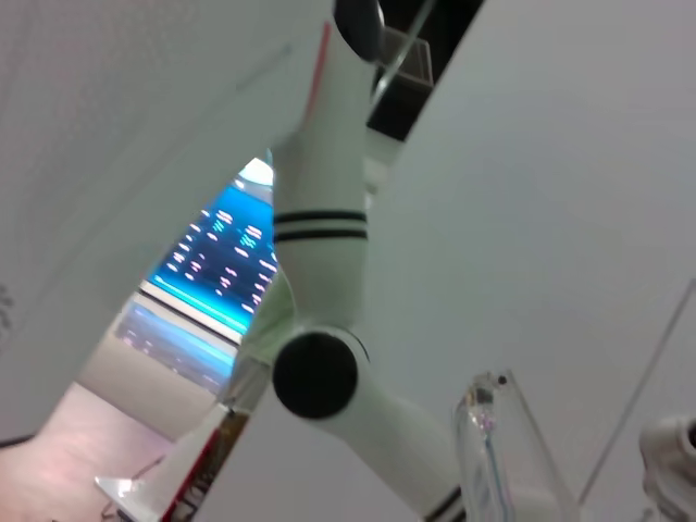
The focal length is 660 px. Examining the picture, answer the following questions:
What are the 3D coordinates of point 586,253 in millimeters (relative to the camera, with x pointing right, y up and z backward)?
(265, 11, -759)

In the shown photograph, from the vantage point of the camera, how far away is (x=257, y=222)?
12.859ft

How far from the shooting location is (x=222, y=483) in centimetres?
75.4

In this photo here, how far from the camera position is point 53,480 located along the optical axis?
1809 mm

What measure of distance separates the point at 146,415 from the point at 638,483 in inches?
84.27

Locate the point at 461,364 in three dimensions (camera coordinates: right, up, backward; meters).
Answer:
(0.120, -0.116, -0.747)

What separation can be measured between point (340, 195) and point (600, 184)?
441 mm

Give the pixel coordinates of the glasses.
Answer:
[495, 458]

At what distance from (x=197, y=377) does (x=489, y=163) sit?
2675mm

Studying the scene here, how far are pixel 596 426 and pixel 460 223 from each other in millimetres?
271

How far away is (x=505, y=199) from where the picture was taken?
790mm

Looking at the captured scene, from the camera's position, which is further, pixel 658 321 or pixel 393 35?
pixel 393 35

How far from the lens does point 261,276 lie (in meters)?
3.864

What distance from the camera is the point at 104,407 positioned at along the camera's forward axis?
2.391m

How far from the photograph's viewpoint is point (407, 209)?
805 millimetres

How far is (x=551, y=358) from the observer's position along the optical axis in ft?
2.413

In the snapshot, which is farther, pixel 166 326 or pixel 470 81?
pixel 166 326

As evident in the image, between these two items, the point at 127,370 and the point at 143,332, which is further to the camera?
the point at 143,332
